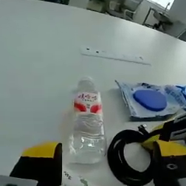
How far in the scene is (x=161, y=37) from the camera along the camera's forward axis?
3.393ft

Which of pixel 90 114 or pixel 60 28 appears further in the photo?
pixel 60 28

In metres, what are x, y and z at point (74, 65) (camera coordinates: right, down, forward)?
(-0.050, -0.073, 0.418)

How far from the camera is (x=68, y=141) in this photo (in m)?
0.255

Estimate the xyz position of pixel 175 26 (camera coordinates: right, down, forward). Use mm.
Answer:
(958, -759, 1514)

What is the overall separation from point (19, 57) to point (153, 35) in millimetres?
933

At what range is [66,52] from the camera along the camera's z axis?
456 millimetres

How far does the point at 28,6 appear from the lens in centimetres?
67.5

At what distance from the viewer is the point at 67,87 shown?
1.147 ft

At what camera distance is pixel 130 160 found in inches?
10.18

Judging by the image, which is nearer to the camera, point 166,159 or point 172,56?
point 166,159

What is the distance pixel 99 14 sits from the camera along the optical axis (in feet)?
3.048

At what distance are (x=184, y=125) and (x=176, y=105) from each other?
180 mm

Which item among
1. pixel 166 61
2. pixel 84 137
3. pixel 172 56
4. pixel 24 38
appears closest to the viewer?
pixel 84 137

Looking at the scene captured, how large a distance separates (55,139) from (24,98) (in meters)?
0.106

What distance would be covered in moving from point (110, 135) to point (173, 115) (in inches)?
8.49

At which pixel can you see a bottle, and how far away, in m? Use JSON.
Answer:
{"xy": [85, 128], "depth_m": 0.224}

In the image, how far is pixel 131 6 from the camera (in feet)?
9.202
